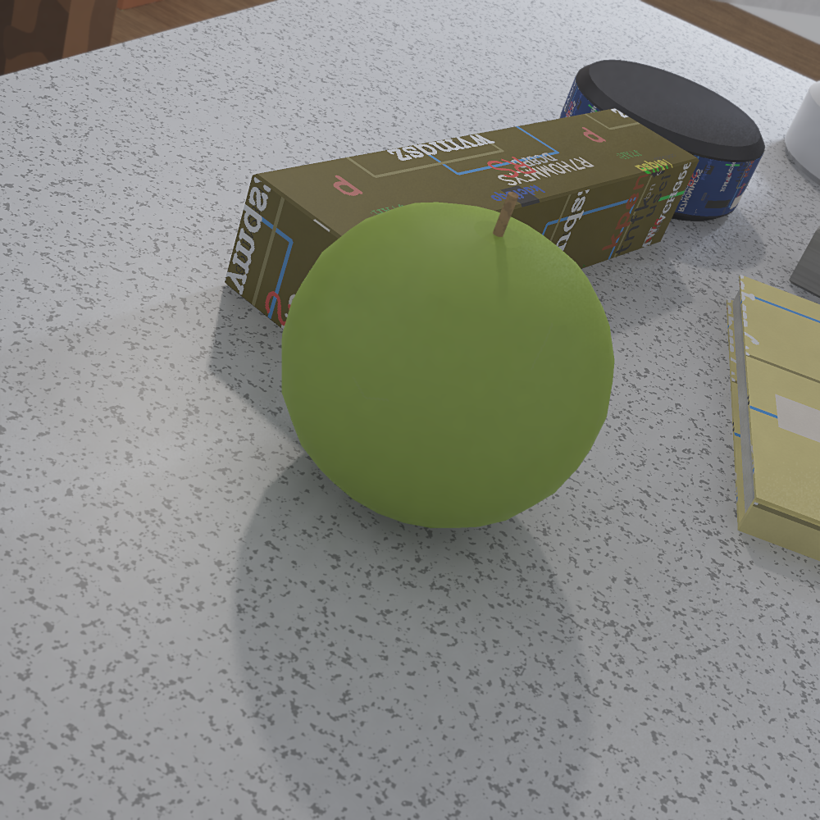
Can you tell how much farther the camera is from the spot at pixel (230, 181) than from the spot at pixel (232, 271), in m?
0.058
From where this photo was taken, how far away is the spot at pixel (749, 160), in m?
0.518
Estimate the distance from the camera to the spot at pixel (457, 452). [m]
0.273
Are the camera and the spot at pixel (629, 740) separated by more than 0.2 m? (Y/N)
Y
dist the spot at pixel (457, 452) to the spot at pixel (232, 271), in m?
0.128
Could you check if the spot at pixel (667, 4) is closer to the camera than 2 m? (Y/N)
N
